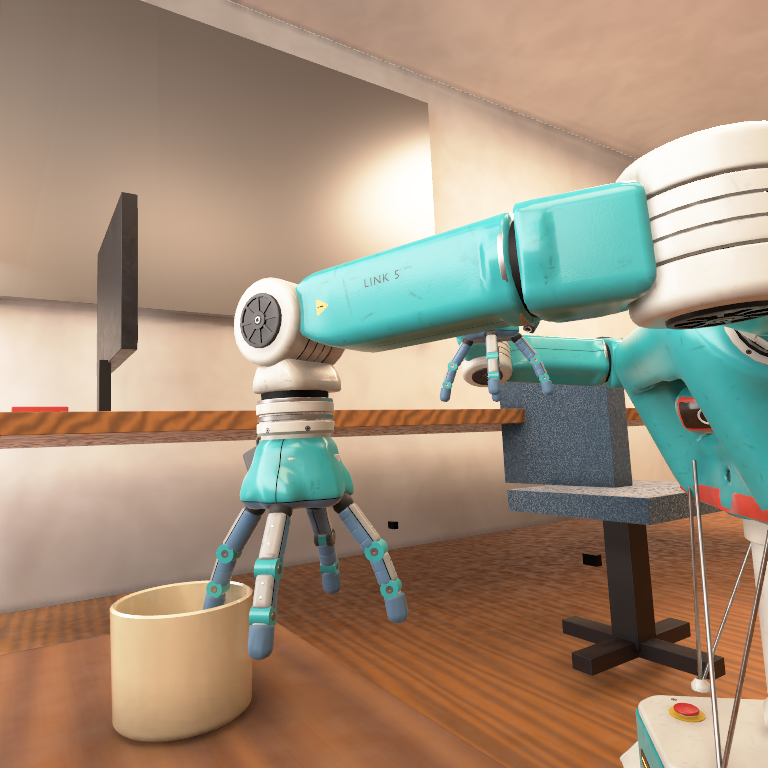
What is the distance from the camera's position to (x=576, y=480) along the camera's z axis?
1655 millimetres

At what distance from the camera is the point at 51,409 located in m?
1.994

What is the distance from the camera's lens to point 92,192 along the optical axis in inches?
106.83

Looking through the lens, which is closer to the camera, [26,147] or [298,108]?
[26,147]

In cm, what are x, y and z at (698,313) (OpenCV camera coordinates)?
(16.3, -3.7, 29.5)

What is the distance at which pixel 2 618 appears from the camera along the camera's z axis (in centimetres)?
234.5

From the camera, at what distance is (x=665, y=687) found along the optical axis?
144.3 centimetres

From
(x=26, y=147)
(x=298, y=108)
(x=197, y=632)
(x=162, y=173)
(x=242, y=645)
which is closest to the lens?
(x=197, y=632)

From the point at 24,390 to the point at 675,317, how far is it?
2.852 m

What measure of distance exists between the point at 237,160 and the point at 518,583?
8.599 ft

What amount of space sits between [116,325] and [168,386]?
992mm

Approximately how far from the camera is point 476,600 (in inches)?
90.47

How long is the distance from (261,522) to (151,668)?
9.160 feet

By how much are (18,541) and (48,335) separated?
0.922m

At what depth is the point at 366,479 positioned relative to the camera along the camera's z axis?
11.281 feet

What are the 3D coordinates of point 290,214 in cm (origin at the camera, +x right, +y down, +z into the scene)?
(-53.9, -97.8, 327.2)

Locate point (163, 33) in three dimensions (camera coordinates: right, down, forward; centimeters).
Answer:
(-116.2, -184.7, 298.8)

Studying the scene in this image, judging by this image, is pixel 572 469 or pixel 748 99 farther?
pixel 748 99

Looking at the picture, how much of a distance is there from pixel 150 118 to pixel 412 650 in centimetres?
277.9

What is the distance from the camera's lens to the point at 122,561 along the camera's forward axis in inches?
105.41

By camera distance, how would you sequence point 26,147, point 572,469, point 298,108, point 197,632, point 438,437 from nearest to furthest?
point 197,632, point 572,469, point 26,147, point 298,108, point 438,437

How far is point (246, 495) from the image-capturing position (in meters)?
0.413

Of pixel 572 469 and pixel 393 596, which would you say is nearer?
pixel 393 596
